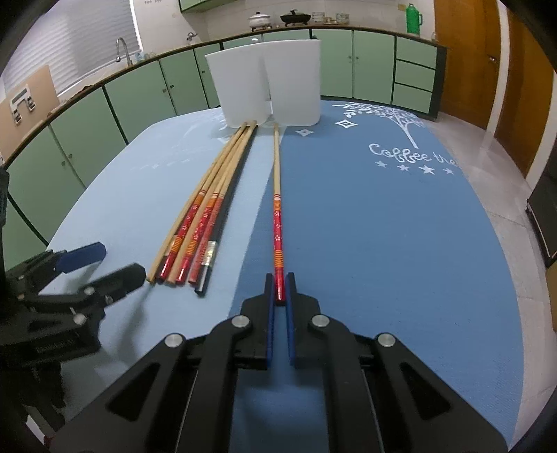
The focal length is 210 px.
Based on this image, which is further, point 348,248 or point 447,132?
point 447,132

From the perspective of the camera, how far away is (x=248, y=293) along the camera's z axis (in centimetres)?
12.7

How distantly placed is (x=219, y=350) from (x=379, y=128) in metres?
0.302

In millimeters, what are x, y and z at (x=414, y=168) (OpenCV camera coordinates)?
(144, -63, 188)

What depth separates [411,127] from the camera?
24.9 centimetres

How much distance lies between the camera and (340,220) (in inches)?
6.10

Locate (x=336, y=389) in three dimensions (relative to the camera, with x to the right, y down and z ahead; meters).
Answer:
(0.016, 0.044, 0.044)

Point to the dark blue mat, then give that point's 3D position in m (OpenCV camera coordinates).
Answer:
(383, 227), at (0.078, -0.001, 0.147)

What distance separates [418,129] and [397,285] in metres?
0.265

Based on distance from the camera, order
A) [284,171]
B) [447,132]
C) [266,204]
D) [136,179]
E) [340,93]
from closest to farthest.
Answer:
[266,204] → [284,171] → [136,179] → [447,132] → [340,93]

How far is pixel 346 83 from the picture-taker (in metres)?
1.519

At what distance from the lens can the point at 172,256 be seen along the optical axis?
5.64 inches

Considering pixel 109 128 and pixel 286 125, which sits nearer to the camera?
pixel 286 125

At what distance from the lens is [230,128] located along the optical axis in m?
0.288

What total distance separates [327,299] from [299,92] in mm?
238

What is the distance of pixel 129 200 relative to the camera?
21.0cm

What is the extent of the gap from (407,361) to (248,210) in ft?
0.493

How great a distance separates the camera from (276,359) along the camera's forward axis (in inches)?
3.89
